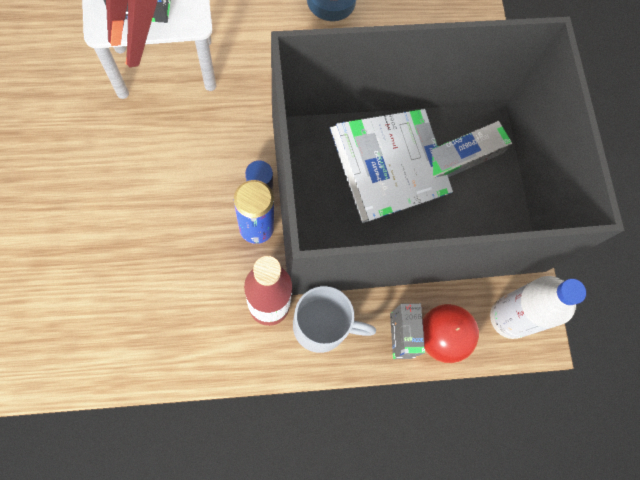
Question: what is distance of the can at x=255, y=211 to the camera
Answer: 789 millimeters

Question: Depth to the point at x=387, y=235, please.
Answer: 930 millimeters

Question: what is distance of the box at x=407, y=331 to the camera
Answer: 808 millimeters

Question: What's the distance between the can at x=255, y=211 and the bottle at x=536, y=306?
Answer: 380 millimeters

